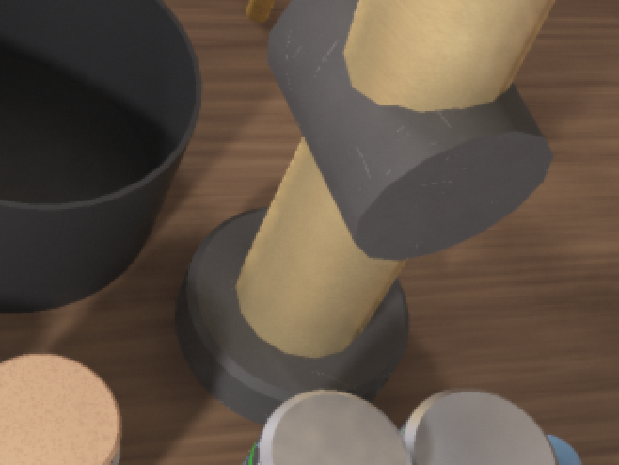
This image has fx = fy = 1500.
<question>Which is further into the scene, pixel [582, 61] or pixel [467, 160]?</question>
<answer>Pixel [582, 61].</answer>
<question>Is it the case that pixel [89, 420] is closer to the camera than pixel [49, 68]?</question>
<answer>Yes.</answer>
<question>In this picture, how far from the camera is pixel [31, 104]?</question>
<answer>About 0.817 m.</answer>
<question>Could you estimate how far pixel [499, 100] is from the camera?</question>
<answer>About 0.591 m.</answer>
